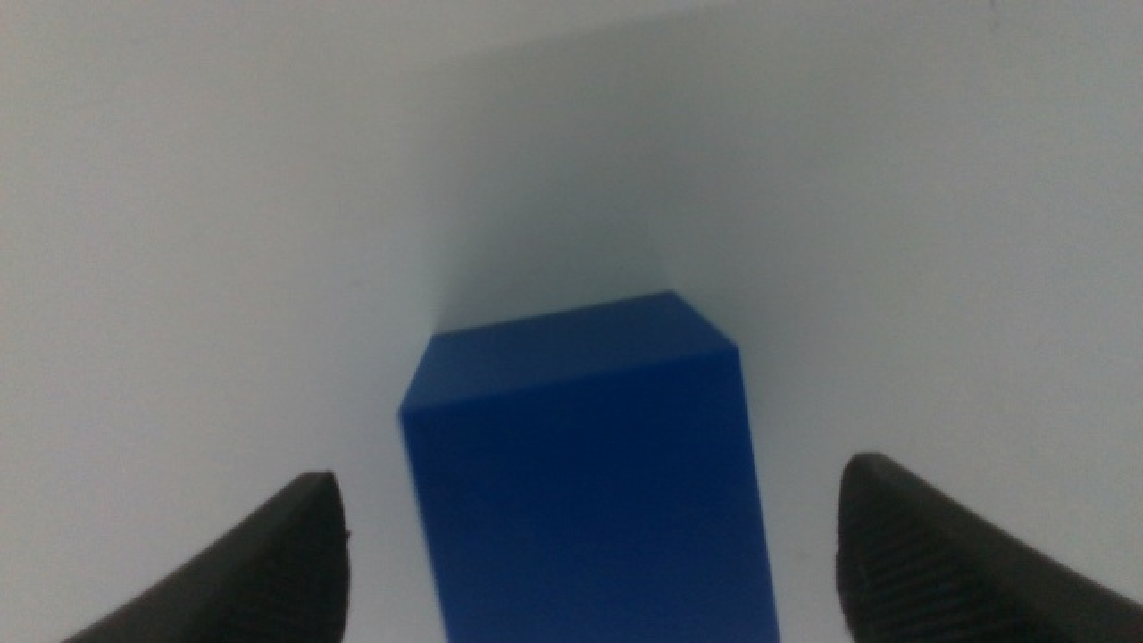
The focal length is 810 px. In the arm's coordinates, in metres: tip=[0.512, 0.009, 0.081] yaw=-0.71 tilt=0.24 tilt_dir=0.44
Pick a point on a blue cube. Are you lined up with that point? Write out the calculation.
Blue cube: pixel (590, 467)
Where the gripper would land: (582, 484)
Gap right in the picture ≈ 0.001 m
Gap up in the picture ≈ 0.003 m
Picture right, in the arm's axes = (cos(yaw), sin(yaw)) = (cos(-0.71), sin(-0.71)) = (0.758, -0.652)
Picture up, in the arm's axes = (-sin(yaw), cos(yaw)) = (0.652, 0.758)
Move = gap right · picture right + gap up · picture up = 0.001 · (0.758, -0.652) + 0.003 · (0.652, 0.758) = (0.003, 0.002) m
Target = tip + move = (0.512, 0.009) + (0.003, 0.002) = (0.515, 0.011) m
Distance to move = √(0.003² + 0.002²) = 0.004 m
Lined up (within 0.02 m)? 0.004 < 0.02, so yes
